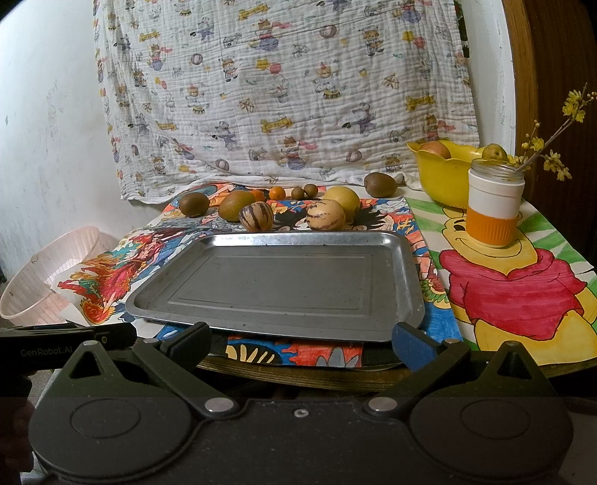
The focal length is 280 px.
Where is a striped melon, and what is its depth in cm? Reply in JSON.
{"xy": [256, 216], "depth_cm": 41.4}
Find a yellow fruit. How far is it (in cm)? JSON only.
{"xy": [343, 197], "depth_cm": 41.4}
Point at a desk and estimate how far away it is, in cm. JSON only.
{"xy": [298, 377], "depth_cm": 19.7}
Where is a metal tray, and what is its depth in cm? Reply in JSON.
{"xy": [276, 283], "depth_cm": 30.4}
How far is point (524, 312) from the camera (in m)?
0.210
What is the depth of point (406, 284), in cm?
24.6
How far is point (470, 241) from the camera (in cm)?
34.0
